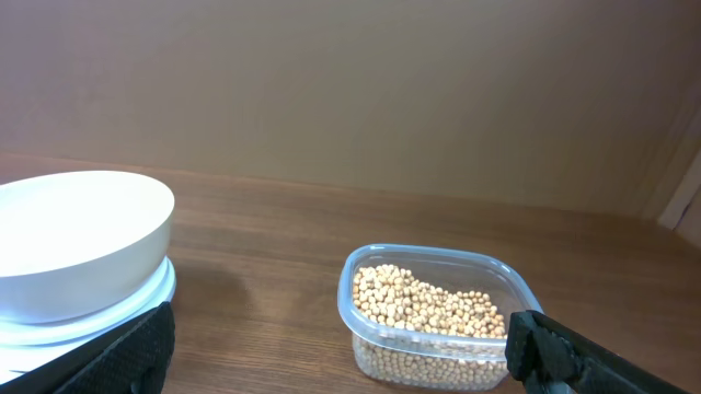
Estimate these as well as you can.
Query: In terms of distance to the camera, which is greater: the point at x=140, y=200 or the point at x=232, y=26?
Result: The point at x=232, y=26
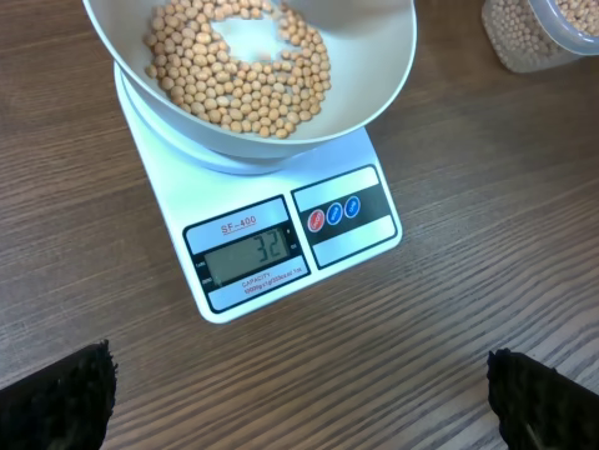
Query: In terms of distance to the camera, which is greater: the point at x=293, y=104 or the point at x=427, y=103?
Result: The point at x=427, y=103
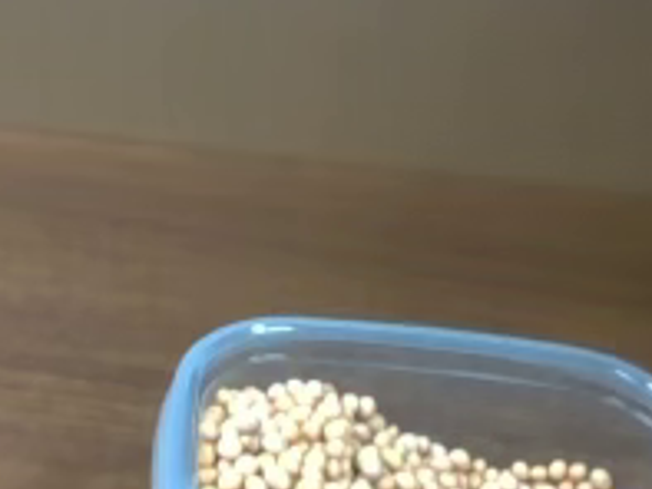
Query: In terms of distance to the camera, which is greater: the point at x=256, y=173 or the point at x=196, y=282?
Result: The point at x=256, y=173
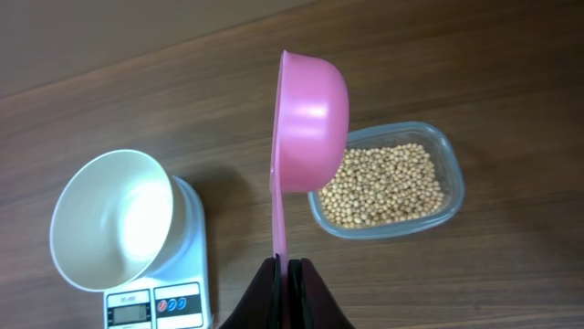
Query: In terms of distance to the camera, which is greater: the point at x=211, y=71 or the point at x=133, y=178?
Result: The point at x=211, y=71
